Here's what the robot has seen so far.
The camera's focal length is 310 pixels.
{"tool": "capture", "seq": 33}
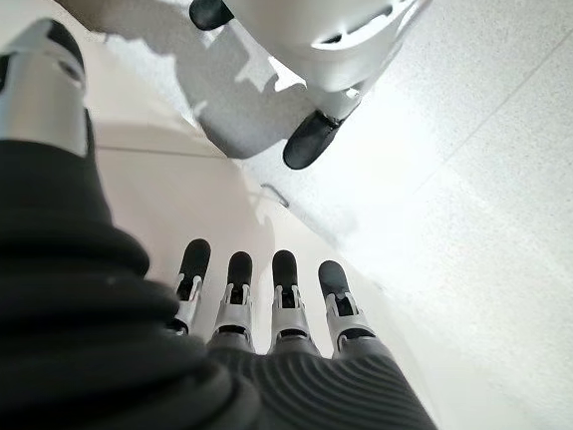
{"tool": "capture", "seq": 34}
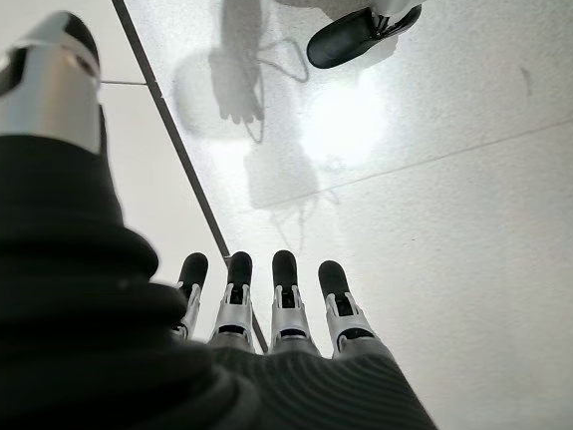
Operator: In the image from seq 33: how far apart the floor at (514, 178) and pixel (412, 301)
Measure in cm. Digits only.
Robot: 27.3
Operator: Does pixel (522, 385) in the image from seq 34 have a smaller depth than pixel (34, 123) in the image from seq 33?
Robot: no
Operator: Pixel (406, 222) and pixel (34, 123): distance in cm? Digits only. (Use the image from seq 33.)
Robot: 61.0
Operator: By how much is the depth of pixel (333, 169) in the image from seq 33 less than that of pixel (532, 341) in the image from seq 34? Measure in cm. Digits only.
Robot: 13.2
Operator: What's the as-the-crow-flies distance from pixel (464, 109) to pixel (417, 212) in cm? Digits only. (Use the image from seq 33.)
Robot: 18.9
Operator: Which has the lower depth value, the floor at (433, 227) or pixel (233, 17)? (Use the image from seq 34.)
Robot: pixel (233, 17)
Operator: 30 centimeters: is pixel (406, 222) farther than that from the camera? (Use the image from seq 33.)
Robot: yes
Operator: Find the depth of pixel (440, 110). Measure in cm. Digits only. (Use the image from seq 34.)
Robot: 56.8
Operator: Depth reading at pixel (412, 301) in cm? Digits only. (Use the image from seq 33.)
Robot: 62.0
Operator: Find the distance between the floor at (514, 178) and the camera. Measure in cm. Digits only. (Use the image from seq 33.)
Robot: 58.9
